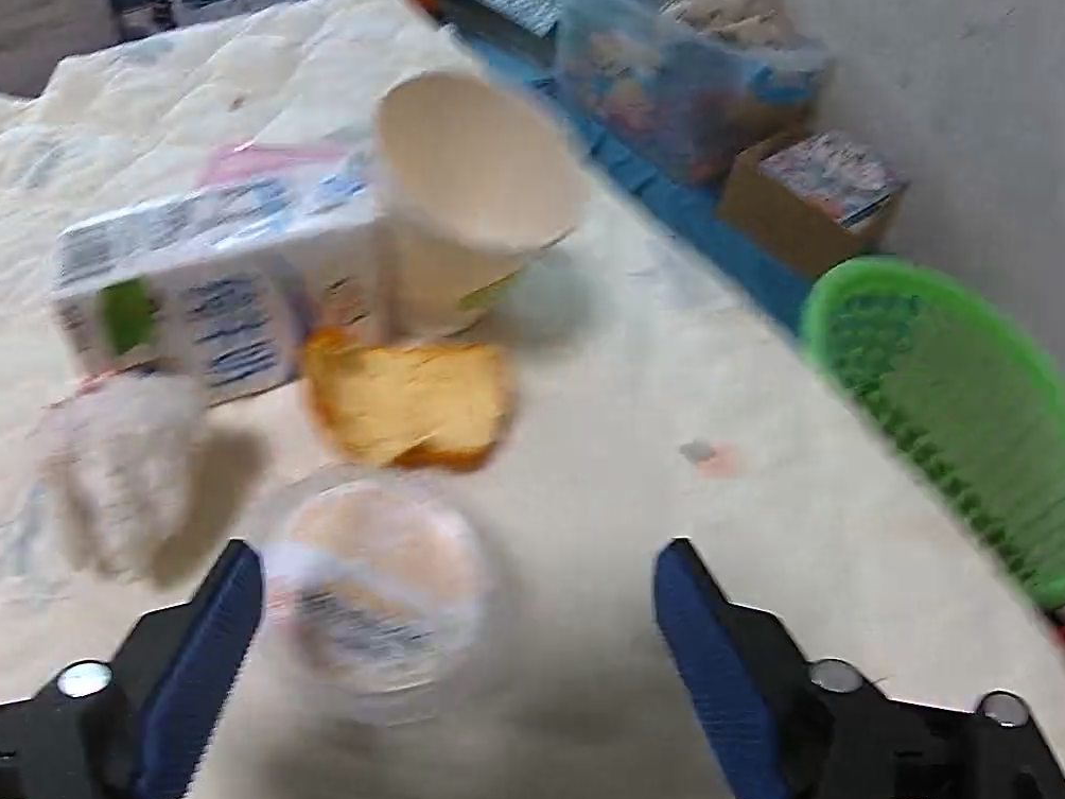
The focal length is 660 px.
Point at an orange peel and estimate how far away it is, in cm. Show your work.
Location: (412, 401)
Opposite edges: (305, 391), (511, 414)
Apparent size = √((511 − 305)² + (414 − 391)²) = 207 px
Physical size ≈ 6.9 cm
Depth = focal length × physical size / apparent size = 660 × 6.9 / 207 = 22.0 cm
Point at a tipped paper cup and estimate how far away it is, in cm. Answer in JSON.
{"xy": [478, 189], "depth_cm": 20.8}
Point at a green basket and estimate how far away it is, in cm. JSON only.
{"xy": [983, 424], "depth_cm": 39.3}
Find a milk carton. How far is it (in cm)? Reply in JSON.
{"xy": [209, 305], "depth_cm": 19.2}
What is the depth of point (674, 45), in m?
0.82
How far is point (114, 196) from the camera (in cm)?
30.9
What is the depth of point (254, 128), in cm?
35.8
